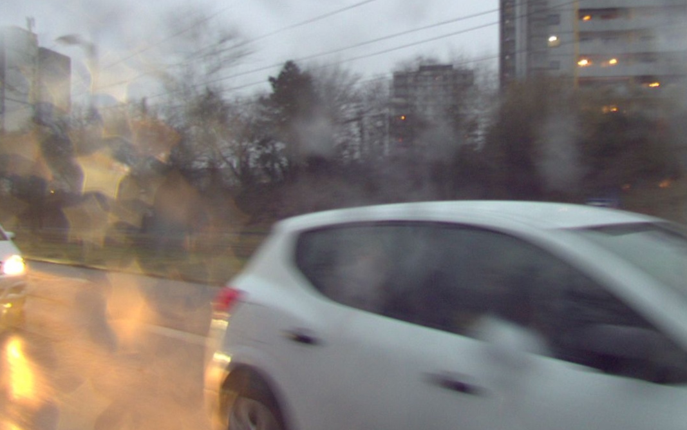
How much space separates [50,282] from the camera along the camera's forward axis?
46.5 feet

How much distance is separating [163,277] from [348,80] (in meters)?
34.9

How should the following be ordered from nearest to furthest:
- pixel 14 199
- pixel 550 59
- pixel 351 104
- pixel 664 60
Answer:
pixel 550 59 → pixel 351 104 → pixel 664 60 → pixel 14 199

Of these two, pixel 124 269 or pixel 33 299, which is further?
pixel 124 269

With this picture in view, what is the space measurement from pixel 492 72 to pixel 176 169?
48716mm

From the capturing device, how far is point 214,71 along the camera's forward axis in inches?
599

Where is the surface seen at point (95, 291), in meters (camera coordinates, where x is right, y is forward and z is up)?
(-4.69, 12.77, -1.40)

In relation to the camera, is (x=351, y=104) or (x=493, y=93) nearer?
(x=493, y=93)

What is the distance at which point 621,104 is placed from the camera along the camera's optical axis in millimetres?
43471

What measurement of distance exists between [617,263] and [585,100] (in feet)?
138

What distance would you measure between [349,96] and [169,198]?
29.4 metres

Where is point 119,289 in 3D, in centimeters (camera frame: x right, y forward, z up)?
(-421, 1265, -136)

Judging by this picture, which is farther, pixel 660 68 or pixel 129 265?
pixel 660 68

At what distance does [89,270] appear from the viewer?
1689cm

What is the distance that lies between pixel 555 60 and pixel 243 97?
7.98 meters

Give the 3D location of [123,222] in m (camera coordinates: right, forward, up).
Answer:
(-22.16, 67.76, -0.65)

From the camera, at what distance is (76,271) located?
1703cm

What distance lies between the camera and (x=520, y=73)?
22614mm

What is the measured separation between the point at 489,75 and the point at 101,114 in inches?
1234

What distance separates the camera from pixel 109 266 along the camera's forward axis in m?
16.4

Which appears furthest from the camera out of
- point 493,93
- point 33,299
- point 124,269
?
point 493,93

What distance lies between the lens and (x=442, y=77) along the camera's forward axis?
136 ft

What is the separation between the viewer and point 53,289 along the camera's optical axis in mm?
12841
